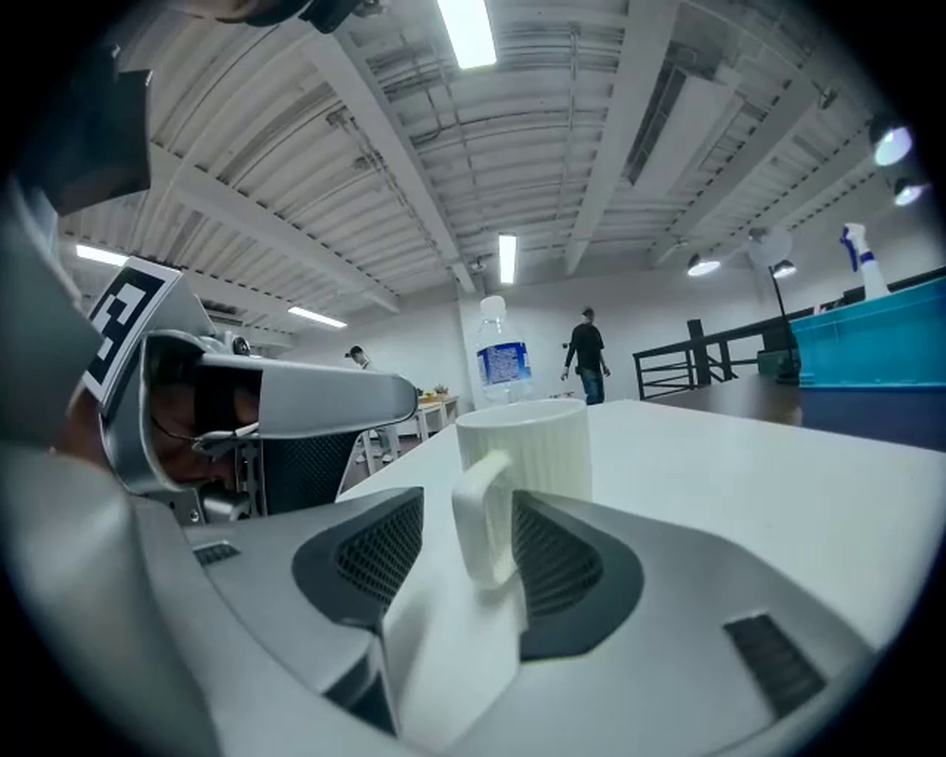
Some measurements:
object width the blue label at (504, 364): 5.7 cm
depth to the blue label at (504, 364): 25.3 cm
